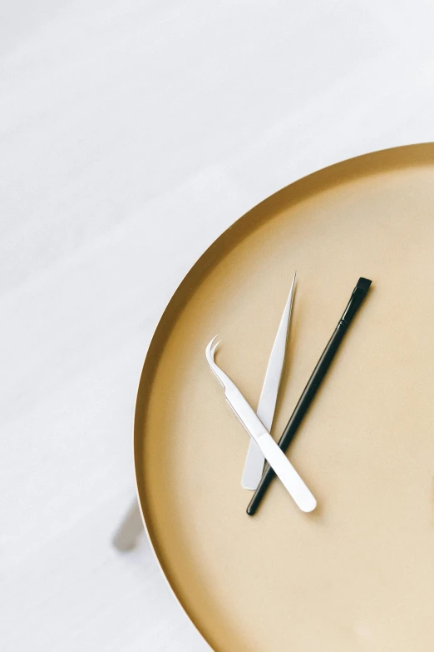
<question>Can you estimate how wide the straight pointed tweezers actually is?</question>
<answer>Something like 0.9 cm.</answer>
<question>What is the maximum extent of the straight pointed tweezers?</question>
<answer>That's around 13.3 cm.</answer>
